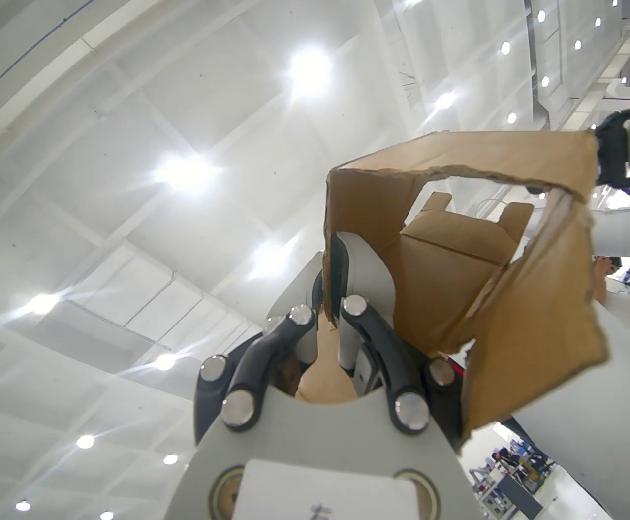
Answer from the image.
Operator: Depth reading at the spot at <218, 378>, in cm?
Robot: 6.7
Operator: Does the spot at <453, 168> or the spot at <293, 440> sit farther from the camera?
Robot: spot at <453, 168>
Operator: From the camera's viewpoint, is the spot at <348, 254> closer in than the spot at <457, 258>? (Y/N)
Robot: Y
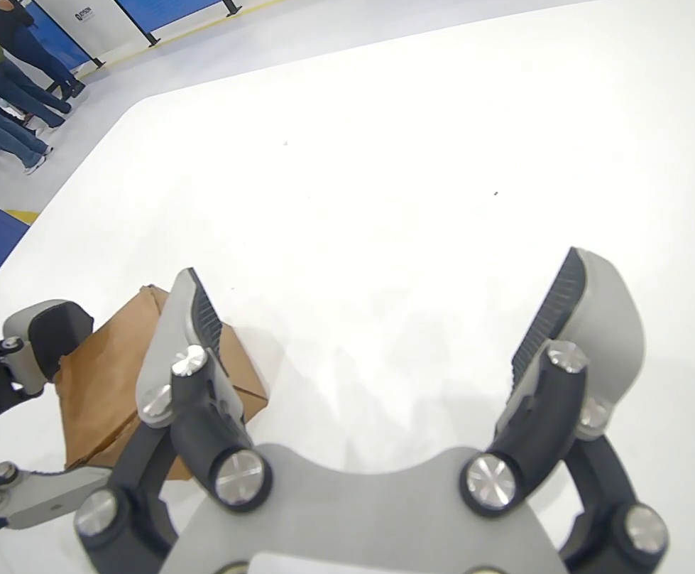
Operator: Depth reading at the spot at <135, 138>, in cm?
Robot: 59.1
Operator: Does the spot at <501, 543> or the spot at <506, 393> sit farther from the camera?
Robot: spot at <506, 393>
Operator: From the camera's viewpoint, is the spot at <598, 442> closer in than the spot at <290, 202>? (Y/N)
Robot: Y
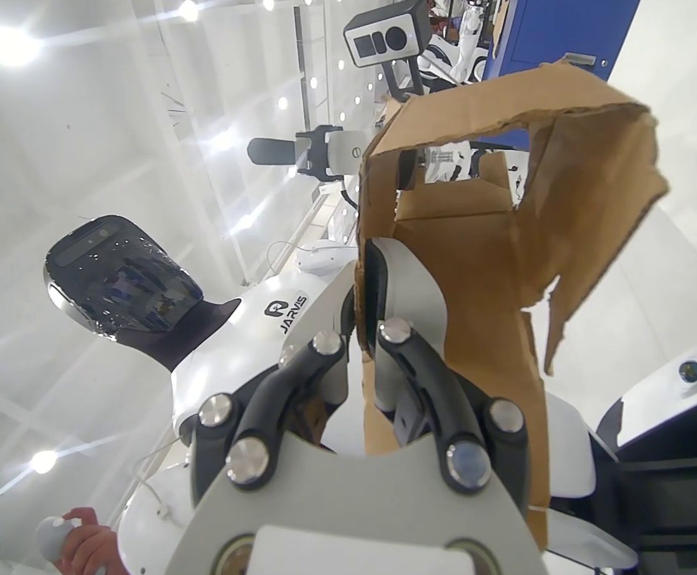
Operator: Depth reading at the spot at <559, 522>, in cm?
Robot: 47.3
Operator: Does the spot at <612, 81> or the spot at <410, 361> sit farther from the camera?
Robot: spot at <612, 81>
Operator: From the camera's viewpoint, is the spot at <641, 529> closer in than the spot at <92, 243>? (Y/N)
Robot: N
